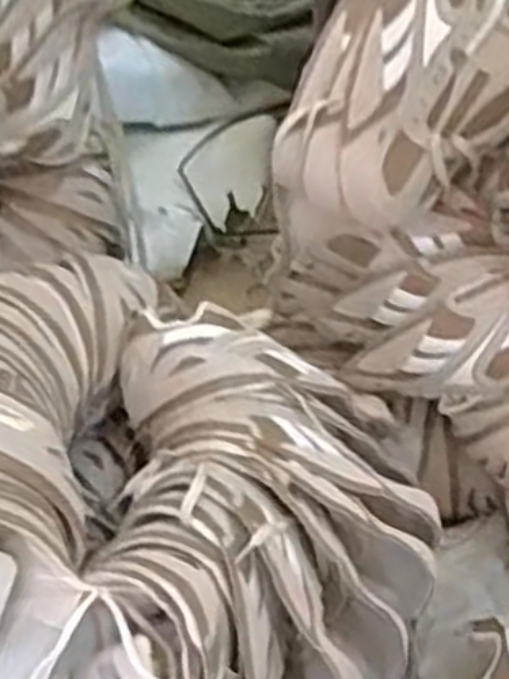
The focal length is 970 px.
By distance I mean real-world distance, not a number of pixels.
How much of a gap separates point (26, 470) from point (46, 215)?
1.356 ft

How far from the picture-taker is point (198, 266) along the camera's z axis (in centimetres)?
132.4

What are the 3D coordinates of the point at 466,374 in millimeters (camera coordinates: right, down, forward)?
(180, 29, 816)

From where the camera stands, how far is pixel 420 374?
2.760 feet

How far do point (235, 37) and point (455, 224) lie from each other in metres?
0.646

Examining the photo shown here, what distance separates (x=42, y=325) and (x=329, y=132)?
10.80 inches

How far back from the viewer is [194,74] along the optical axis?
146.1 centimetres

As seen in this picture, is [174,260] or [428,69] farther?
[174,260]

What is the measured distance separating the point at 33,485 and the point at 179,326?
189 mm

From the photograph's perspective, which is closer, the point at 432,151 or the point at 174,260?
the point at 432,151

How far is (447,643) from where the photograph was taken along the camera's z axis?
830 mm

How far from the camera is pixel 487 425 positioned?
817 mm

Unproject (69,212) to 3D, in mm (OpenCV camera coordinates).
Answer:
(-179, -119, 1030)

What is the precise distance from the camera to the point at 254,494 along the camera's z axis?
0.700 meters

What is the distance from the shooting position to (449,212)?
85.5 centimetres

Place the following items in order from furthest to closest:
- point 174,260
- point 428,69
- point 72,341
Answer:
point 174,260 → point 72,341 → point 428,69

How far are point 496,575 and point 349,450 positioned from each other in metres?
0.255

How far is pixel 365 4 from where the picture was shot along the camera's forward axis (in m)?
0.775

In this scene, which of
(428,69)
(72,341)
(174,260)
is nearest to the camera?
(428,69)

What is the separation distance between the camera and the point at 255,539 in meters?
0.643

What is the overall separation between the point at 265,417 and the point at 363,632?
183 mm

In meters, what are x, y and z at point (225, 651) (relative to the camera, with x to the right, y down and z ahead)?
(-0.020, 0.203, 0.616)
